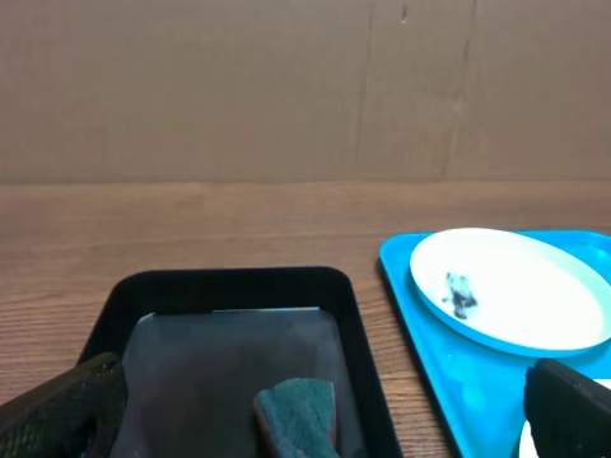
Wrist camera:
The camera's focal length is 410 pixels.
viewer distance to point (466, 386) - 30cm
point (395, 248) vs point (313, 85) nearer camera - Point (395, 248)
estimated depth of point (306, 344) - 33cm
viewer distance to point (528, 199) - 60cm
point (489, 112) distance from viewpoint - 61cm
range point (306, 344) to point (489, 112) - 48cm
